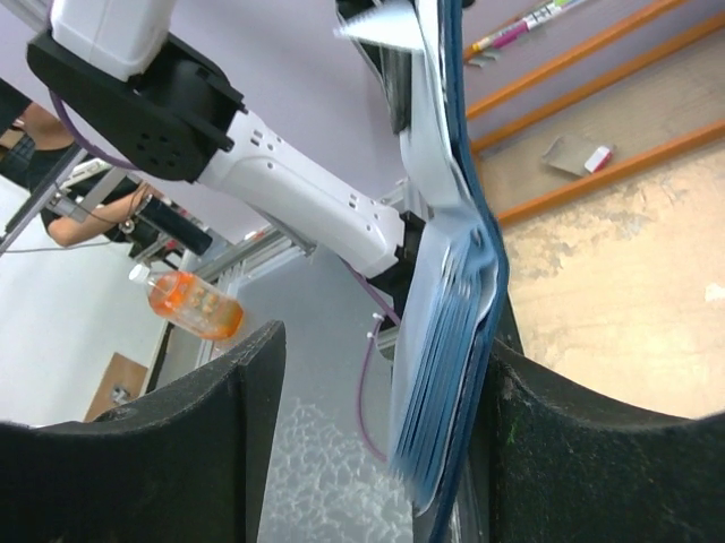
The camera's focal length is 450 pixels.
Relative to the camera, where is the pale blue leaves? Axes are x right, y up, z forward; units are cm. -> 1.6, -1.3, 8.9
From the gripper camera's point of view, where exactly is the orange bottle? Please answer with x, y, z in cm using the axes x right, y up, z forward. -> -30.9, -5.2, 78.0
